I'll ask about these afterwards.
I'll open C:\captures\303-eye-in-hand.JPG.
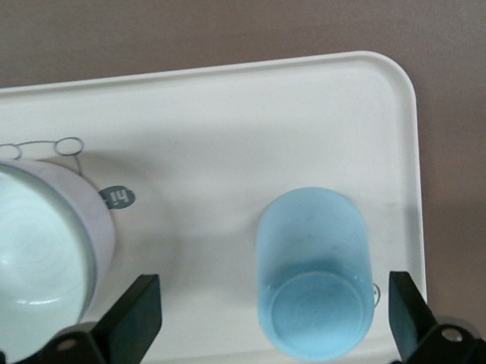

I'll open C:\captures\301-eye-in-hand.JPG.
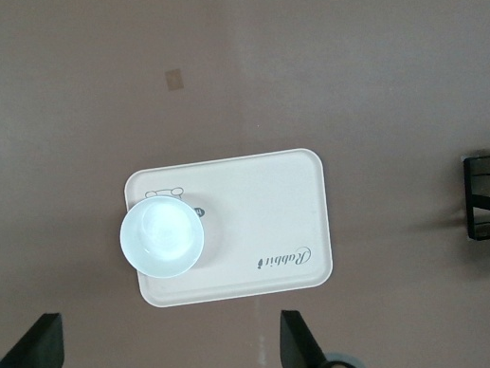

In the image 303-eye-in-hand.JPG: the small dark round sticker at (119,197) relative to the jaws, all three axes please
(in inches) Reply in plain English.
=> Move 4.3in left, 0.5in up and 3.6in forward.
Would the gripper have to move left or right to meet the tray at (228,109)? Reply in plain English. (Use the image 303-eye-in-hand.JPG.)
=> Left, I think.
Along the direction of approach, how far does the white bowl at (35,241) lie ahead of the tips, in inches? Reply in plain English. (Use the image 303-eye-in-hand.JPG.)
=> 3.0in in the pointing direction.
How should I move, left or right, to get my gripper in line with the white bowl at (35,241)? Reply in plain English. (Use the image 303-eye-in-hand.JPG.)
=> Left, that's it.
